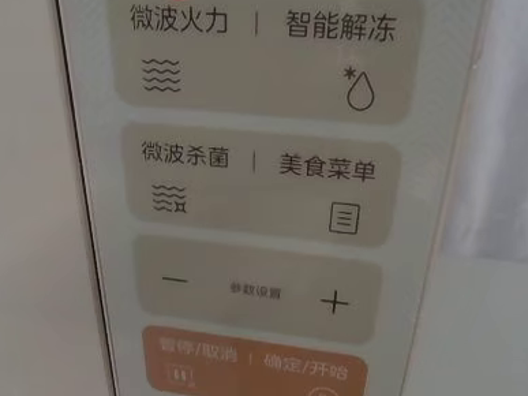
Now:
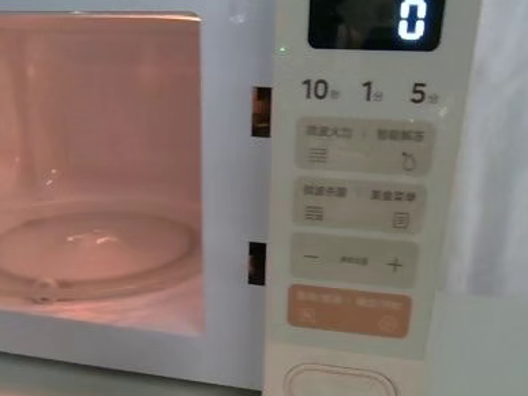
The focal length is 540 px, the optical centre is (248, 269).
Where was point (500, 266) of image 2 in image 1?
[521, 216]
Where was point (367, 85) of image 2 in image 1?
out of view
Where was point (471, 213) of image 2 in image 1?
[489, 145]
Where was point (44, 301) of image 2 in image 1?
out of view
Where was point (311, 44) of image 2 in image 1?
out of view
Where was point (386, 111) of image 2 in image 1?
out of view
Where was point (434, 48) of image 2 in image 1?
out of view
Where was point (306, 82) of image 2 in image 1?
out of view
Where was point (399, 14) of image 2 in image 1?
out of view
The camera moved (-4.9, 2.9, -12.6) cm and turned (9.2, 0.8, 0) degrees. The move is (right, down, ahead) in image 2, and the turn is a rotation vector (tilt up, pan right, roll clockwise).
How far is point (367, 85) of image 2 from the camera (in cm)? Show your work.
Match in image 1: out of view, so can't triangulate
Estimated depth: about 22.1 cm
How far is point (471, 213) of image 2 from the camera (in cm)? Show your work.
Match in image 1: (489, 145)
Lens distortion: small
Without the rotation = (489, 145) rotated by (-9.2, -0.8, 0) degrees = (475, 234)
Parallax in y = 234 - 213 = 21 px
Pixels from centre = 234 - 269 = -35 px
Depth = (focal length * move down - pixels from centre * move ahead) / parallax = (540 * 2.9 - (-35) * (-12.6)) / 21 = (1566 - 441) / 21 = 1125 / 21 = 53.6 cm
